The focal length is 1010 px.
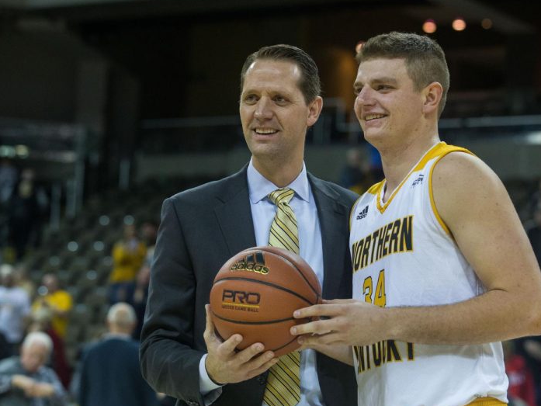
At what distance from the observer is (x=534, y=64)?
19.9m

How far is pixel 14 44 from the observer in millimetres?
21693

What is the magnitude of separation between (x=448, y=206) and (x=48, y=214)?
1619 centimetres

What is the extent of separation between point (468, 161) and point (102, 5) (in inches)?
652

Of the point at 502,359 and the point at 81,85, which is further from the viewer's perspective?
the point at 81,85

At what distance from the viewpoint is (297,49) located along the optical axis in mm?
3772

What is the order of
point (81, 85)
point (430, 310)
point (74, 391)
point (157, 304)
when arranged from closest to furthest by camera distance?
point (430, 310) < point (157, 304) < point (74, 391) < point (81, 85)

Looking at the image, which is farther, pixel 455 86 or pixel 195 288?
pixel 455 86

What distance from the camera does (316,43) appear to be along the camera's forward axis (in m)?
21.6

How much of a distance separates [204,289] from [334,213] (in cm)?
62

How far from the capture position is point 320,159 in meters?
17.6

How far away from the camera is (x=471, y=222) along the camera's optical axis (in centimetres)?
299

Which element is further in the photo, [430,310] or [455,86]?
[455,86]

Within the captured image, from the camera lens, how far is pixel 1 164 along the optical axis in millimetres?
17886

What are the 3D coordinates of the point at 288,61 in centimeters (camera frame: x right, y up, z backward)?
(7, 52, -371)

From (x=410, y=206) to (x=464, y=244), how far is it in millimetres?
253

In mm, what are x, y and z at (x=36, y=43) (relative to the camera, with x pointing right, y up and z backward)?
(-5059, 3463, -21890)

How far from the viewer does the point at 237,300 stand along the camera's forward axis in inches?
119

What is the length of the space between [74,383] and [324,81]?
11648mm

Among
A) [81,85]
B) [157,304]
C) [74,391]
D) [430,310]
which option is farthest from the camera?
[81,85]

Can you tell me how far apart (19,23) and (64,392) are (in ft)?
36.5

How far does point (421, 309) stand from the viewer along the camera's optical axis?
295 centimetres

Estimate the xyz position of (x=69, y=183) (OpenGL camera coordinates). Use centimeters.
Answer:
(-375, 36, -1884)
